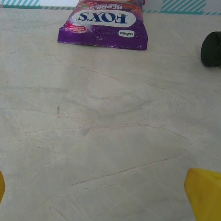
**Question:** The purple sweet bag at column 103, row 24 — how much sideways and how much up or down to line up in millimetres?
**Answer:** 18 mm to the right, 71 mm up

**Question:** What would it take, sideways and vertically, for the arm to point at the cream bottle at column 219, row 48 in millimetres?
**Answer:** 158 mm to the right, 45 mm up

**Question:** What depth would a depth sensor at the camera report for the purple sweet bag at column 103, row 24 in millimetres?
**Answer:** 276 mm

